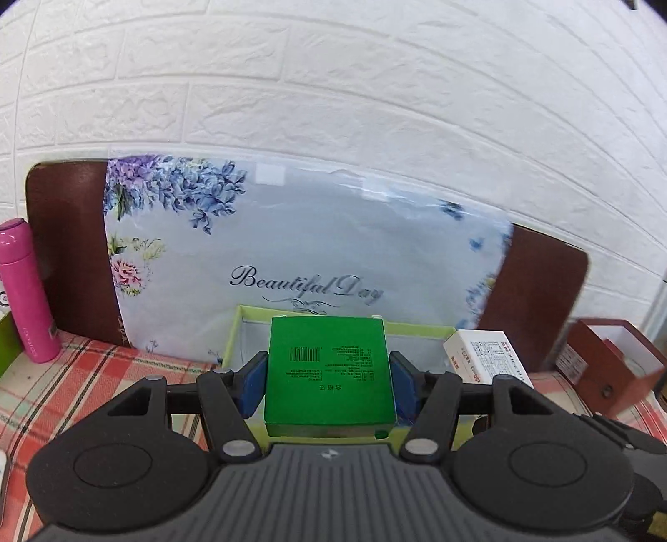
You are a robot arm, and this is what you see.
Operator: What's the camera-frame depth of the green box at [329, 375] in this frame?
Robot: About 13.2 cm.
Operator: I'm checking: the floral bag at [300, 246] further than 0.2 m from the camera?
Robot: yep
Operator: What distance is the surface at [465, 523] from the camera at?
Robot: Roughly 3.6 cm.
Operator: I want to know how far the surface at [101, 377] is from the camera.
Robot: Roughly 30.5 cm.
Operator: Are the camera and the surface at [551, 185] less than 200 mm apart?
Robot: nope
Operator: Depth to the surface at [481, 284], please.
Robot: Maybe 37.2 cm.
